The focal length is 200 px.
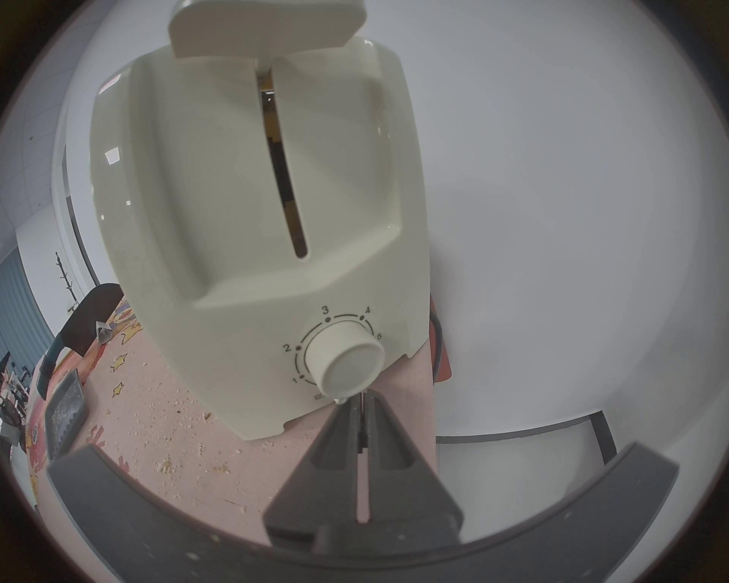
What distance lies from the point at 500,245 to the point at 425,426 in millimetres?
257

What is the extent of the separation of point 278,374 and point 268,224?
0.178ft

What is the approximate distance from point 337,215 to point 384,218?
20mm

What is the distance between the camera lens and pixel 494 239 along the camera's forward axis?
0.778ft

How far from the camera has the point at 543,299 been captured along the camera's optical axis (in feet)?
0.856

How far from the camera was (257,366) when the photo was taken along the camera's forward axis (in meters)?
0.063

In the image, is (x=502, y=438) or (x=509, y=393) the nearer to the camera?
(x=509, y=393)

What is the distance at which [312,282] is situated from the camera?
0.062m

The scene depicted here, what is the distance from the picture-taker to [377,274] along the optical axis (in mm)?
76

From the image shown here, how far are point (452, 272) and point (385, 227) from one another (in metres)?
0.237

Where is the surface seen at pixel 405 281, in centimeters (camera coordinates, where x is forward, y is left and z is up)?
(8.9, -1.9, 0.4)

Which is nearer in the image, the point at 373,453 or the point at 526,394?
the point at 373,453

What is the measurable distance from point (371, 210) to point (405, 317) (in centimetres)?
5.5

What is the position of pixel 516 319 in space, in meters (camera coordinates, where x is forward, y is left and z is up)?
(0.293, -0.268, -0.051)

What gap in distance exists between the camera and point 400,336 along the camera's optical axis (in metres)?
0.101

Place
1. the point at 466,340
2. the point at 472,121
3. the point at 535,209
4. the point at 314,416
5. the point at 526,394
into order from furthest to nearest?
the point at 526,394, the point at 466,340, the point at 535,209, the point at 472,121, the point at 314,416

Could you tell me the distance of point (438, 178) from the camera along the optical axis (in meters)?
0.215

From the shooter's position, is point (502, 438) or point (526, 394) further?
point (502, 438)

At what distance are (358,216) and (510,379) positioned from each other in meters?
0.523

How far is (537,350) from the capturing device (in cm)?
31.7

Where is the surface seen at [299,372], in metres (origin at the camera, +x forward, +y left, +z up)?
(0.073, 0.025, -0.033)

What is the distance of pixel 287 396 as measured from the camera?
76 mm

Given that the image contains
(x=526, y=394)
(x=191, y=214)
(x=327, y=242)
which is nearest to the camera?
(x=191, y=214)
